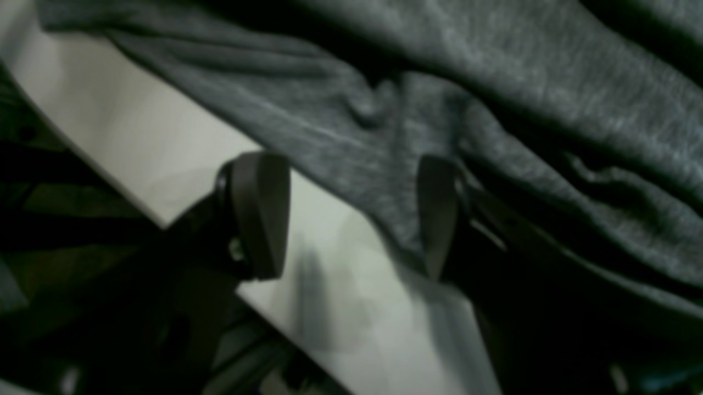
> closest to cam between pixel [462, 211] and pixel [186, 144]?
Pixel [462, 211]
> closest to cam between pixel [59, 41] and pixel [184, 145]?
Pixel [184, 145]
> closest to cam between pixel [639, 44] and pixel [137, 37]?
Pixel [639, 44]
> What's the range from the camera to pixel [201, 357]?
Approximately 0.072 m
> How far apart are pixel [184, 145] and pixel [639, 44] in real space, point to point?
Approximately 0.229 m
